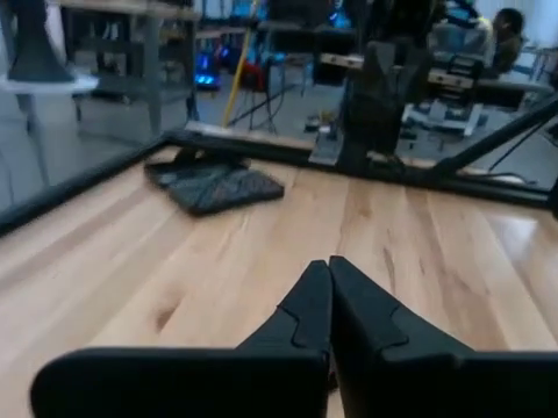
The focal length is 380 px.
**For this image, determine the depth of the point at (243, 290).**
about 15.8 in

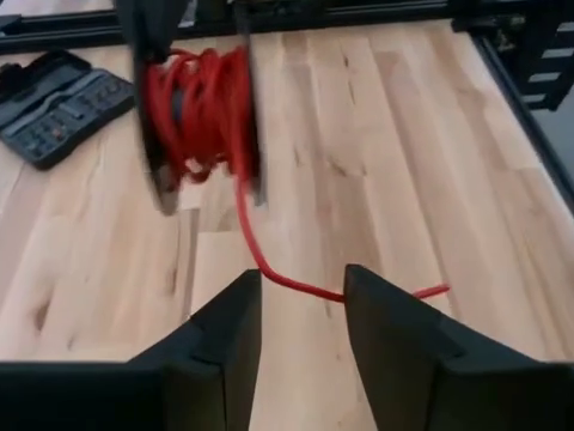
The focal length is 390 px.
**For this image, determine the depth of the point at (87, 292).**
about 14.1 in

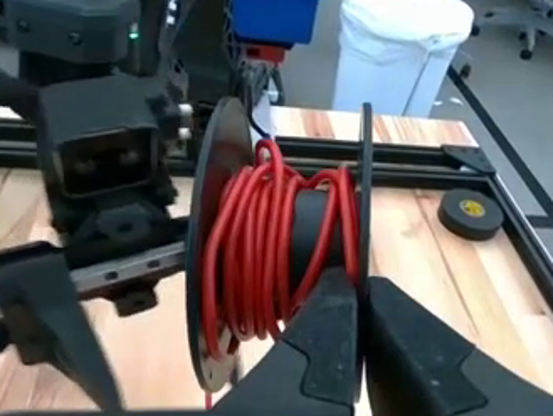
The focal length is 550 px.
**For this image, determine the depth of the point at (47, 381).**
about 17.2 in

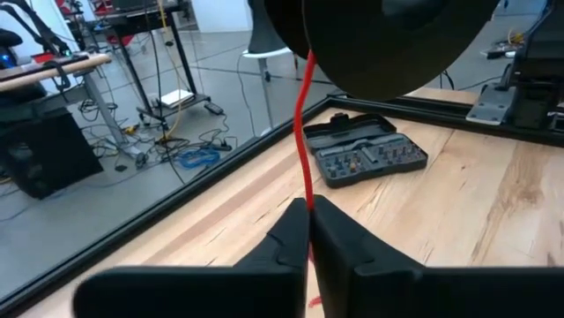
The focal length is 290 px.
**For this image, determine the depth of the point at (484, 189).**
about 14.7 in

